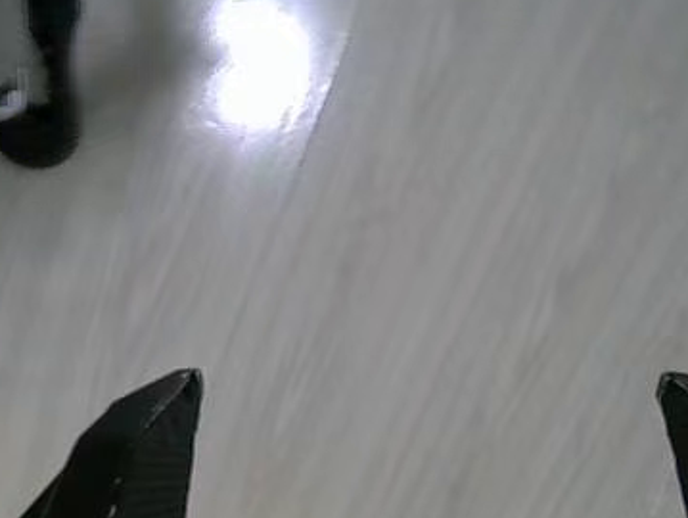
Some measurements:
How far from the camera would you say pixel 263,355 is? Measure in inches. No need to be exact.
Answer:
22in
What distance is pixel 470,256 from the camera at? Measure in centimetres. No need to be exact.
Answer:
57cm
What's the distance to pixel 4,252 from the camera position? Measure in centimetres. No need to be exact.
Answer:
52cm
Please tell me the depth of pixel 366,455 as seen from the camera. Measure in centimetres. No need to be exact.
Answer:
61cm
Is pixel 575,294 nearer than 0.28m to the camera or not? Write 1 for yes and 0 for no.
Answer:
0
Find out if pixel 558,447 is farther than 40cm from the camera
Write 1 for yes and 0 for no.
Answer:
1
